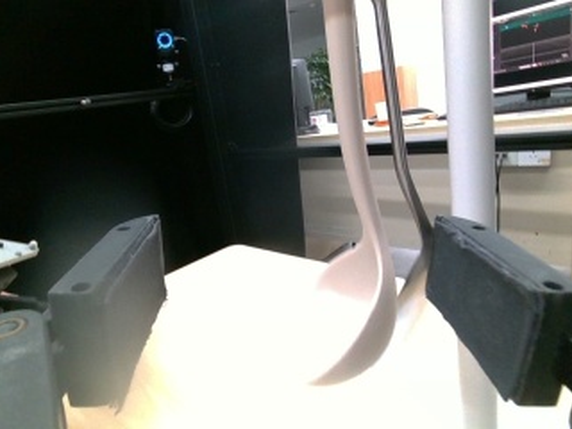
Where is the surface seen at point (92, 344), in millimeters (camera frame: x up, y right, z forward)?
(-23, -35, 68)

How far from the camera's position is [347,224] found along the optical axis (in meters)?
1.725

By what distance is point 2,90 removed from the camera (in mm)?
1057

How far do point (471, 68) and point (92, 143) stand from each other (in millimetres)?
1331

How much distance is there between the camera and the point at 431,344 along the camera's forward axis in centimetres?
39.5

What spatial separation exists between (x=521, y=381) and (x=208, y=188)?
156.1cm

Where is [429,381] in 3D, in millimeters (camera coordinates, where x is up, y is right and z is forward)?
(-145, 125, 344)

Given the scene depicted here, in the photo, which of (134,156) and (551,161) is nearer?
(551,161)

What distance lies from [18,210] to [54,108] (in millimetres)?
329

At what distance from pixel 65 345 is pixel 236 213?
5.066 ft

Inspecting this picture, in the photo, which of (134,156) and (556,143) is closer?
(556,143)

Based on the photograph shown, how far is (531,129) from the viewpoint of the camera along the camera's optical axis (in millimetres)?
936

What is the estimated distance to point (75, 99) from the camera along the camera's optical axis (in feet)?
3.909

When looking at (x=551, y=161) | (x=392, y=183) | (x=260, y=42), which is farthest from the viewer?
(x=392, y=183)

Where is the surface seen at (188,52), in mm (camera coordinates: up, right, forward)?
(614, -370, 1446)

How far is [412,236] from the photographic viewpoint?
5.099 ft

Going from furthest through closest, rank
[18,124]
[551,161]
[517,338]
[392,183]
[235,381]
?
1. [392,183]
2. [551,161]
3. [18,124]
4. [235,381]
5. [517,338]

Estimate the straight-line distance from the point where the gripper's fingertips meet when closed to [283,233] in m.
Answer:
1.415

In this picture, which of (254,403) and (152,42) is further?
(152,42)

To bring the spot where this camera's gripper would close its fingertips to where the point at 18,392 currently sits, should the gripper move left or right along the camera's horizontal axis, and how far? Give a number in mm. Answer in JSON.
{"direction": "left", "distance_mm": 38}

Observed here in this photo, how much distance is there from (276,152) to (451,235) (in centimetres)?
131.2

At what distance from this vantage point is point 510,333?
75 mm

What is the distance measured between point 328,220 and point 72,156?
3.514 feet

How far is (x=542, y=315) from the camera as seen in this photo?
0.069m

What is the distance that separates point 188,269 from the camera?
681mm

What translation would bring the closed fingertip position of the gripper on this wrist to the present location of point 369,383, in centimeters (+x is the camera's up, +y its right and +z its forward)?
(-14.4, 7.3, 24.0)

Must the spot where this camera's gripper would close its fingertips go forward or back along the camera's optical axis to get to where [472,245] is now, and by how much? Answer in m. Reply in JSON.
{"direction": "back", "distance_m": 0.026}
